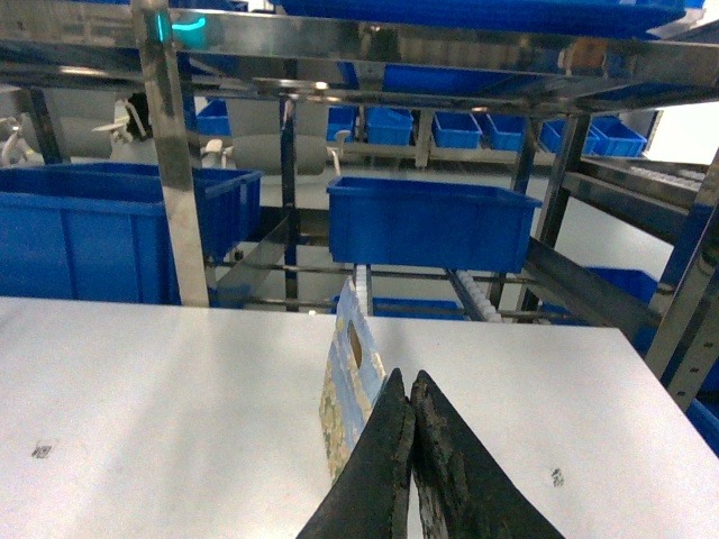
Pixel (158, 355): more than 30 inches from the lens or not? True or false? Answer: False.
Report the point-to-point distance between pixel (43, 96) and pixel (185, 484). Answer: Approx. 47.6 inches.
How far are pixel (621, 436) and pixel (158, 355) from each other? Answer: Approx. 20.0 inches.
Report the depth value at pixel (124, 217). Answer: Approx. 24.5 inches.
